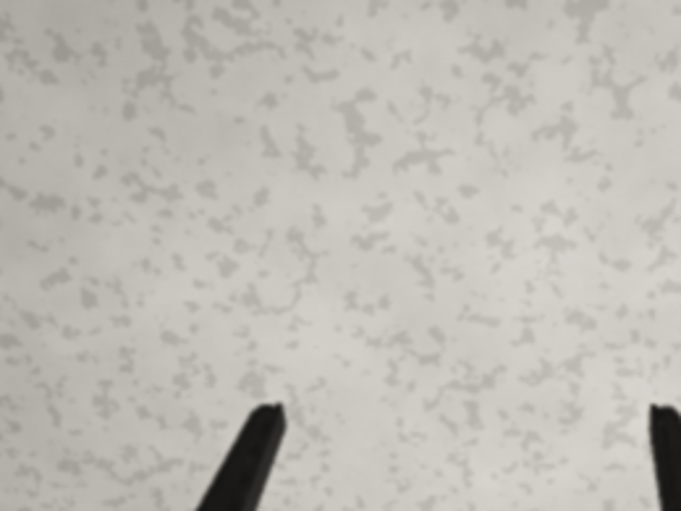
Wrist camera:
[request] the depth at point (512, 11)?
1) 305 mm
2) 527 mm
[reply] 1) 305 mm
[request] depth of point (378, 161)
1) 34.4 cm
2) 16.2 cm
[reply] 1) 34.4 cm
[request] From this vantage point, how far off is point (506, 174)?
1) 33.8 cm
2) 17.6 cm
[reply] 1) 33.8 cm
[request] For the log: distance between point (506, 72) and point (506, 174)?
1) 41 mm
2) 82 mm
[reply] 1) 41 mm
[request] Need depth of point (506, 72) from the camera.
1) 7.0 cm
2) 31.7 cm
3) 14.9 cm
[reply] 2) 31.7 cm
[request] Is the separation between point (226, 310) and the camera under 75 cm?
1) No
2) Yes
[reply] 2) Yes
